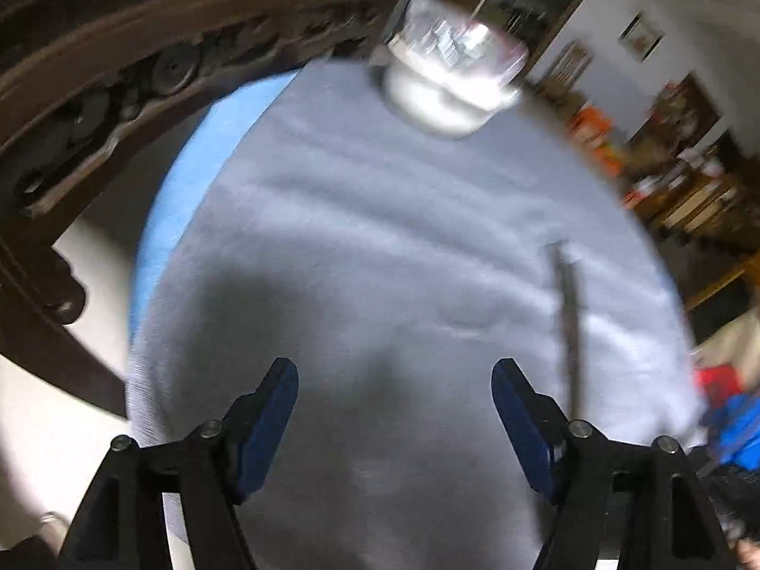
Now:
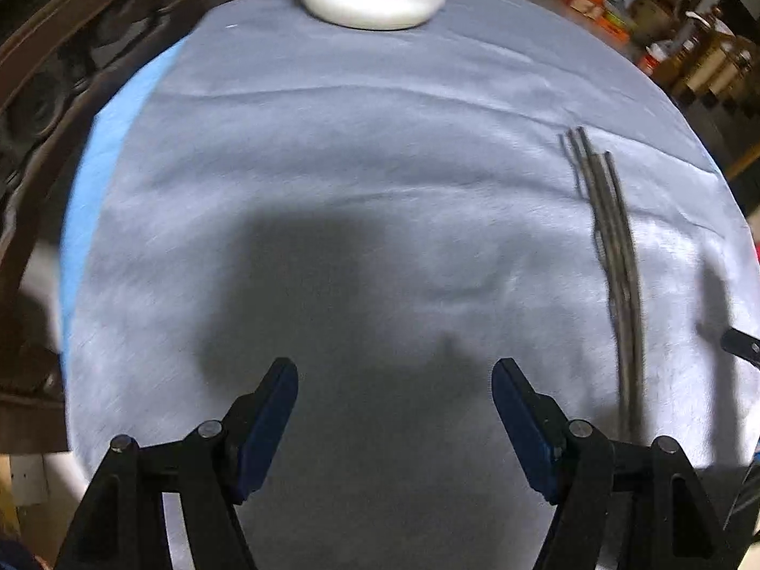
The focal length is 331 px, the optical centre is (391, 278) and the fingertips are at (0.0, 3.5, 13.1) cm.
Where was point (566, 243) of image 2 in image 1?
[536, 315]
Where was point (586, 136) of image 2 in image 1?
[564, 248]
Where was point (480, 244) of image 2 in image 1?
[481, 300]
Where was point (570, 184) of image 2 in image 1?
[544, 277]
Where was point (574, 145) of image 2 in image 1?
[552, 252]
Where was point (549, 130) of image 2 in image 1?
[537, 239]
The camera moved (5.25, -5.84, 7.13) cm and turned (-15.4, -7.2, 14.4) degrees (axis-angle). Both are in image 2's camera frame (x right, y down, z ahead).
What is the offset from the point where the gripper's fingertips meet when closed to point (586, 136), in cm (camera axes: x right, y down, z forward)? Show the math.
In image 1: (564, 248)
Lens distortion: too large to triangulate
Depth ~ 23.8 cm
Right of the camera ~ 17.4 cm
Down from the camera ~ -12.7 cm
From the fingertips = (right, down, depth) - fingertips = (17.4, -12.7, 23.8) - (0.0, 3.5, 13.1) = (17.4, -16.2, 10.7) cm
Would the fingertips close on that exact spot? no
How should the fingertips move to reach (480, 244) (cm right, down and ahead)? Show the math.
In image 1: (481, 300)
Lens distortion: small
Corrected for the turn = (481, 300) rotated by (15.4, 7.2, -14.4) degrees = (522, 179)
Parallax in y = 179 - 244 = -65 px
Pixels from centre = 179 - 278 = -99 px
Depth = (focal length * move down - pixels from centre * move ahead) / parallax = (331 * (-5.84) - (-99) * 7.13) / (-65) = (-1933.04 - (-705.87)) / (-65) = -1227.17 / (-65) = 18.9 cm
Right of the camera ~ 5.2 cm
Down from the camera ~ -2.0 cm
From the fingertips = (right, down, depth) - fingertips = (5.2, -2.0, 18.9) - (0.0, 3.5, 13.1) = (5.2, -5.5, 5.8) cm
Would the fingertips close on that exact spot? no
